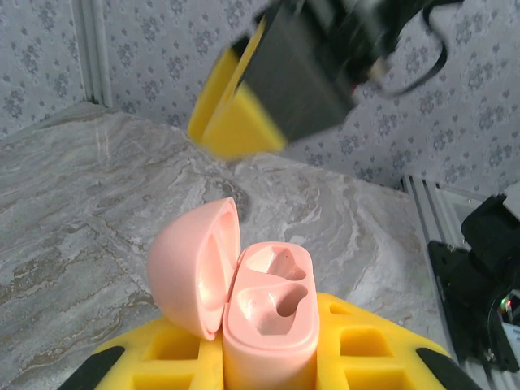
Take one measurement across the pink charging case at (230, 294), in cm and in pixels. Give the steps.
True size ≈ 3.6 cm
Opposite edges: (152, 294), (315, 294)
Size in the image = 315 - 152 = 163 px
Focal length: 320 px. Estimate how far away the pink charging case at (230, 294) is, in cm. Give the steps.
Distance = focal length · true size / size in the image = 320 · 3.6 / 163 = 7.1 cm
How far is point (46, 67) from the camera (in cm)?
60.9
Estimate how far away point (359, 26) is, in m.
0.148
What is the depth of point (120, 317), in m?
0.332
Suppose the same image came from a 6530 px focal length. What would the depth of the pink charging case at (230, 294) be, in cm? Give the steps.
Distance = focal length · true size / size in the image = 6530 · 3.6 / 163 = 144.2 cm
